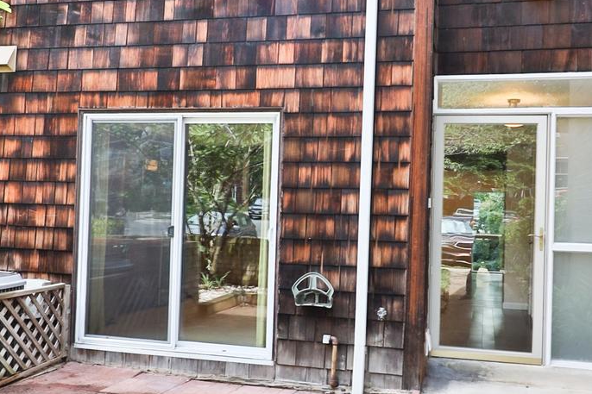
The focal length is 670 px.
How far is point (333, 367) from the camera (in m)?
4.504
